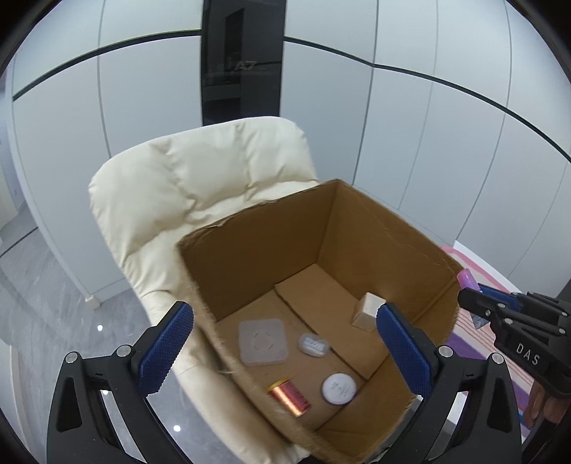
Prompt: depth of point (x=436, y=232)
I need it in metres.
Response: About 1.187 m

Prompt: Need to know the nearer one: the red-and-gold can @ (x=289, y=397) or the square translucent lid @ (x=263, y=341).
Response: The red-and-gold can

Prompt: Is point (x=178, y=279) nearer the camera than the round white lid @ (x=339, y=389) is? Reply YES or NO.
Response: NO

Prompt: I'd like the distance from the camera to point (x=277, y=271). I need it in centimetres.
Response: About 41.3 cm

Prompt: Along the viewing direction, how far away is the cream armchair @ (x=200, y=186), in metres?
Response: About 0.403 m

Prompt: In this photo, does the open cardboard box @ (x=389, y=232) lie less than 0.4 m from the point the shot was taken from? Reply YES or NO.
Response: YES

